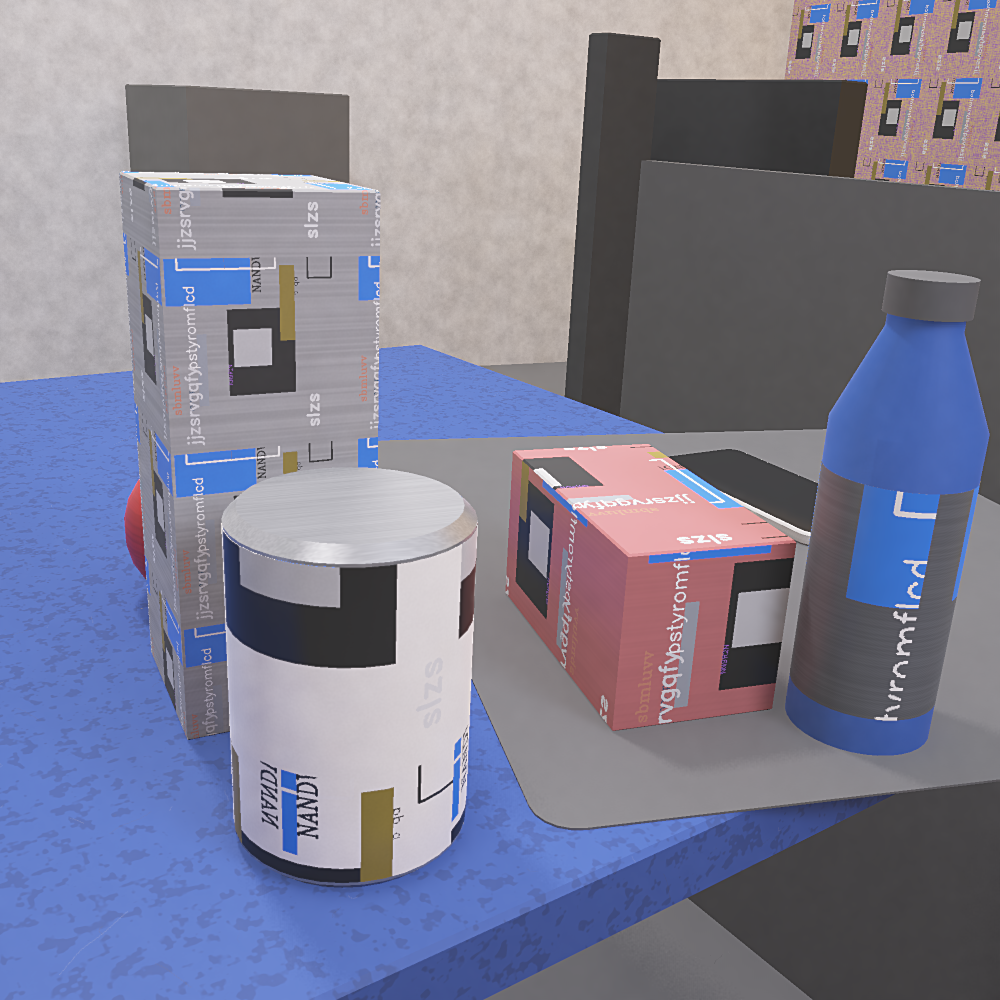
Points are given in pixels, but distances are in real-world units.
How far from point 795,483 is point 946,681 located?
9.38 inches

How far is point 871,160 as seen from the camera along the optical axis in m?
3.791

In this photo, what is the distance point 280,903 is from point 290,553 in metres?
0.107

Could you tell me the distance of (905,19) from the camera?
3591 mm

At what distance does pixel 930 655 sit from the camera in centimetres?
39.5

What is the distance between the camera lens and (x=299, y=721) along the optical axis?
302mm

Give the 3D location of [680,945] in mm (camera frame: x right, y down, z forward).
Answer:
(206, 509, 1245)

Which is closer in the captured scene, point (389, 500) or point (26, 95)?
point (389, 500)

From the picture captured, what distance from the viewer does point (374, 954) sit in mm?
299

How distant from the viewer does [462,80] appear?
3.693 m

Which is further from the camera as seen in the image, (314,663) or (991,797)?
(991,797)

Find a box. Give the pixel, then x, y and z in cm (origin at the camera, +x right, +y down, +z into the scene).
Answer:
[647, 583], at (5.3, 3.0, 39.4)

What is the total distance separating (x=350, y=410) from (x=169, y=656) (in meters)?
0.119

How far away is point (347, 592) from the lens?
11.32 inches

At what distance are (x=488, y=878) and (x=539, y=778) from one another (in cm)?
5.6

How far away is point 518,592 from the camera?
1.662 ft

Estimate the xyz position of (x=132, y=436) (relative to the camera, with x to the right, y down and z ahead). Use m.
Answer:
(-0.251, -0.043, 0.744)

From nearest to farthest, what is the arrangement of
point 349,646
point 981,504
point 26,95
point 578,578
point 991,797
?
point 349,646, point 578,578, point 981,504, point 991,797, point 26,95
